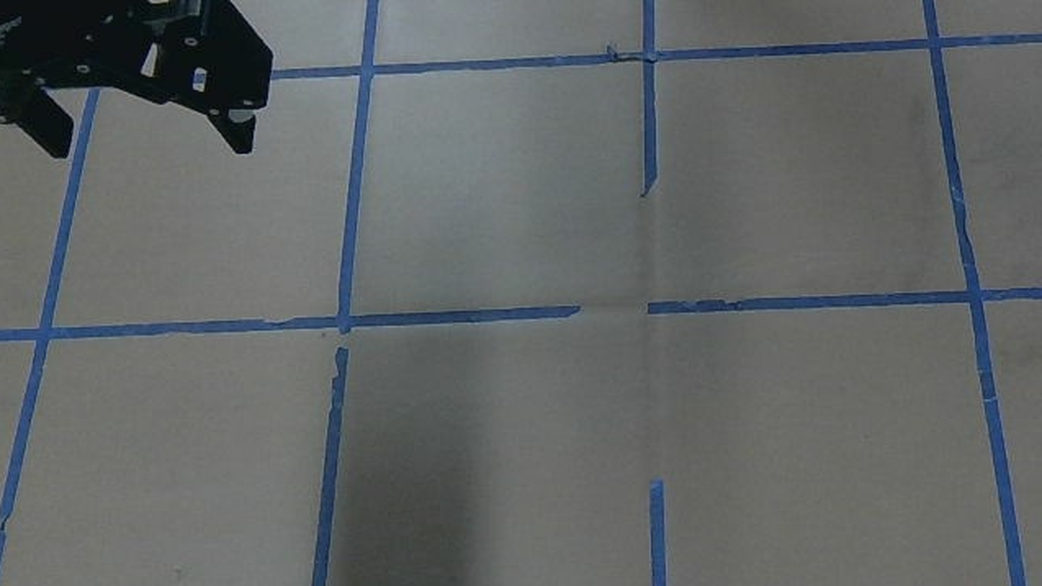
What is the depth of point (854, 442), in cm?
83.1
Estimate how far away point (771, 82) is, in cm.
96.1
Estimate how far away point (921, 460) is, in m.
0.827
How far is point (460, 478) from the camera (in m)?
0.835
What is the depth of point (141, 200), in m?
0.949
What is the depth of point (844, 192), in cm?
91.4
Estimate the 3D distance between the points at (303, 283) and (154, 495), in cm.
19.4
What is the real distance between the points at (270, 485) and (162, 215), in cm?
26.4
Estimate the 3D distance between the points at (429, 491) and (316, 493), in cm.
8.3
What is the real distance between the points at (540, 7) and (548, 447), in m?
0.406
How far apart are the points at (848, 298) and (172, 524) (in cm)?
52.9
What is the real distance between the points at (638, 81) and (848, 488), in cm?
39.1
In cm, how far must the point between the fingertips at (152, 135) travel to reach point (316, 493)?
35.1
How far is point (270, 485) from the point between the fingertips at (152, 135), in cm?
35.2
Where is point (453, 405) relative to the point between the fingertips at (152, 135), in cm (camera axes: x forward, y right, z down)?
30.3, 10.1, 15.3
